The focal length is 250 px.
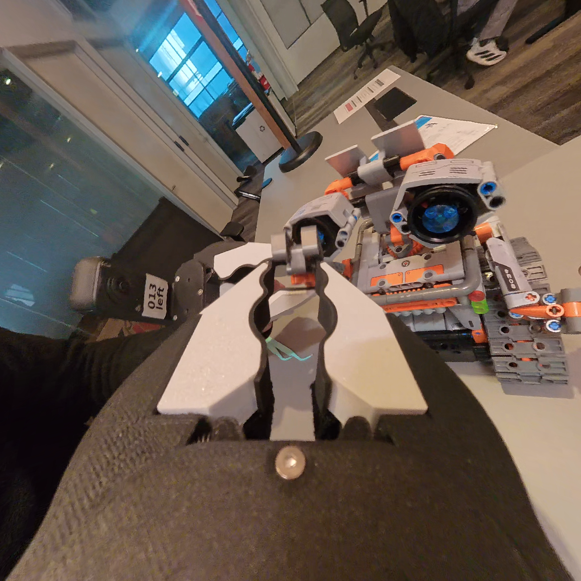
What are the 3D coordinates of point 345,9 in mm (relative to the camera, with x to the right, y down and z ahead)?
(811, -4154, 3676)

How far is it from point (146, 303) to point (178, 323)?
34 millimetres

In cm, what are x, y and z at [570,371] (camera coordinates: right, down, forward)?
(20.8, 6.0, 18.5)

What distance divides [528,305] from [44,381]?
0.491 meters

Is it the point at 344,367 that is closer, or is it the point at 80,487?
the point at 80,487

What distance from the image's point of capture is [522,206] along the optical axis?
27.4 cm

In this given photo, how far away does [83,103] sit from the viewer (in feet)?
8.400

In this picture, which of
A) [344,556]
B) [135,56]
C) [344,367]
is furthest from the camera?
[135,56]

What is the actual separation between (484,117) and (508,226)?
509 millimetres

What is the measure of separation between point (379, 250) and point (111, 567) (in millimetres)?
213

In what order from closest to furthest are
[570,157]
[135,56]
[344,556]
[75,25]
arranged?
[344,556] < [570,157] < [75,25] < [135,56]

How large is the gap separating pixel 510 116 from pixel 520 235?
2.151 metres

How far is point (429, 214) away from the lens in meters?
0.128

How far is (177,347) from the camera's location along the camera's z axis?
0.080 meters

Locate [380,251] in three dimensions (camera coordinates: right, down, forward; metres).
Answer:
(0.075, -0.033, 0.209)

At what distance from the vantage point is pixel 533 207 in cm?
26.6

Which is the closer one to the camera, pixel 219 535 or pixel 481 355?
pixel 219 535

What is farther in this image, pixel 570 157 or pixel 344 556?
pixel 570 157

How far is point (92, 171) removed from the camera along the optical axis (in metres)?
2.477

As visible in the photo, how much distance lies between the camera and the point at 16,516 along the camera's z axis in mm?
236

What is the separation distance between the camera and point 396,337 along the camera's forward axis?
83 mm

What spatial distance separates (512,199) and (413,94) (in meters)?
0.822

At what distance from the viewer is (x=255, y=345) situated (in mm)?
81
